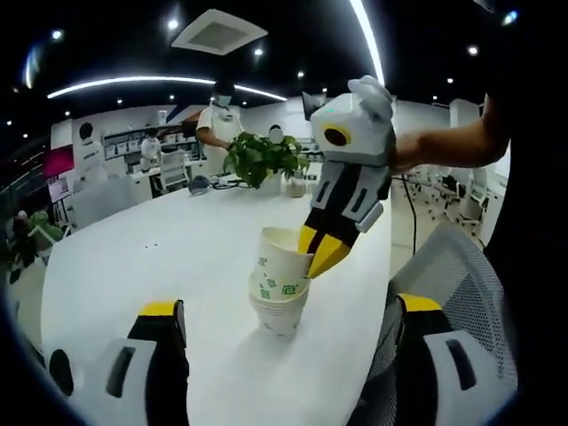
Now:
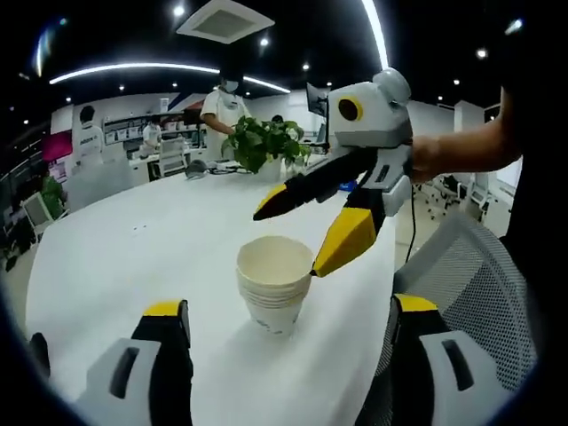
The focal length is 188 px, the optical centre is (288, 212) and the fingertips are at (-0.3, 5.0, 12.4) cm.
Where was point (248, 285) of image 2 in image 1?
[256, 295]
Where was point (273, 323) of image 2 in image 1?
[276, 327]
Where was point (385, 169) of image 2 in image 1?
[362, 195]
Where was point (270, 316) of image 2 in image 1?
[273, 320]
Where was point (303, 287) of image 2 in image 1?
[303, 294]
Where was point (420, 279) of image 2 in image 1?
[412, 284]
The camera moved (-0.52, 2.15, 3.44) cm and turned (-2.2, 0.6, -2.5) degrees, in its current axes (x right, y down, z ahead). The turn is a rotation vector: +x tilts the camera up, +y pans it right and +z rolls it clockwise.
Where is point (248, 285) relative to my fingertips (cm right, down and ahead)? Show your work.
In image 1: (256, 295)
Lens distortion: small
Without the rotation = (256, 295) rotated by (2.2, -0.6, 2.5) degrees = (251, 285)
Shift in x = 251 - 248 = 3 px, too small to triangulate
Estimated depth ≈ 15.0 cm
Right of the camera ≈ -3.4 cm
Down from the camera ≈ 6.2 cm
From the fingertips = (right, down, depth) - fingertips = (-3.4, 6.2, 15.0) - (-0.3, 5.0, 12.4) = (-3.1, 1.2, 2.6) cm
Between the fingers? no
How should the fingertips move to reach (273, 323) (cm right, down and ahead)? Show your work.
In image 1: (276, 327)
Lens distortion: too large to triangulate
Estimated depth ≈ 17.2 cm
Right of the camera ≈ -1.6 cm
Down from the camera ≈ 11.6 cm
From the fingertips = (right, down, depth) - fingertips = (-1.6, 11.6, 17.2) - (-0.3, 5.0, 12.4) = (-1.3, 6.6, 4.8) cm
Between the fingers? no
